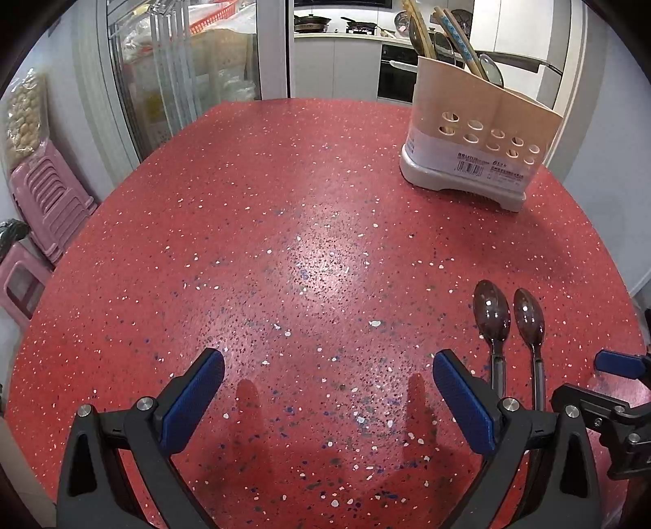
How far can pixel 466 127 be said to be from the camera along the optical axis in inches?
6.77

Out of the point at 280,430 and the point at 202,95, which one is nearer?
the point at 280,430

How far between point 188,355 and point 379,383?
0.11 meters

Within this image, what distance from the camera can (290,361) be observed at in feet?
0.43

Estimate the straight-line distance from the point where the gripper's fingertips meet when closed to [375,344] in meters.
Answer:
0.03

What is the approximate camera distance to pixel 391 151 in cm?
28.6

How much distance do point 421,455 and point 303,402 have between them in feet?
0.23

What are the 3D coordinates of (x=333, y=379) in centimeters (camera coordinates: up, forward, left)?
(-5.4, 12.7, -0.3)

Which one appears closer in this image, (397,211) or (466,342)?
(466,342)

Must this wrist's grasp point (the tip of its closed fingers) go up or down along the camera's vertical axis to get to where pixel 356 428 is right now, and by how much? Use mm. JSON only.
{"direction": "down", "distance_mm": 41}

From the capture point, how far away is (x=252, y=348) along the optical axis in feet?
0.45

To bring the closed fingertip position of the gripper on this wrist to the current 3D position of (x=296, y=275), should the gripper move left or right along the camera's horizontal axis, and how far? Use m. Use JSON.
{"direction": "left", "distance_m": 0.021}

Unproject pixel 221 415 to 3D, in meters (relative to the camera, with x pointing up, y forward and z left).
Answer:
(-0.073, 0.112, 0.057)

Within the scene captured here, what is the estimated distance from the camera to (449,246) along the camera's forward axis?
7.37 inches

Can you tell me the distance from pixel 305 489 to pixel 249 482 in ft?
0.09

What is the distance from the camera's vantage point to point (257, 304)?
0.15 meters

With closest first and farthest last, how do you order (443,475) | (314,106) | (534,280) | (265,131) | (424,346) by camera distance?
1. (443,475)
2. (424,346)
3. (534,280)
4. (265,131)
5. (314,106)

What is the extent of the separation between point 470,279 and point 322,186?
15.6 cm

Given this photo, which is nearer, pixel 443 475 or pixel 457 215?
pixel 443 475

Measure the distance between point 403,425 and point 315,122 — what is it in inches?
16.23

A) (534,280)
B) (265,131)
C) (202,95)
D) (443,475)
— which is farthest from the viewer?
(202,95)

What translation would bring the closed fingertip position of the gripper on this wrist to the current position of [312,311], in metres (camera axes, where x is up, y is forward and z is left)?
(0.015, 0.021, 0.009)

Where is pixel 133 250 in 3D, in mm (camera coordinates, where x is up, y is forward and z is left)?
(26, 182, 182)

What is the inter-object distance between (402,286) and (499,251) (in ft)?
0.36

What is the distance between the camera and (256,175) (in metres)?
0.24

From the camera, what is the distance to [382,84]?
1437mm

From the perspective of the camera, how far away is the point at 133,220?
0.682 feet
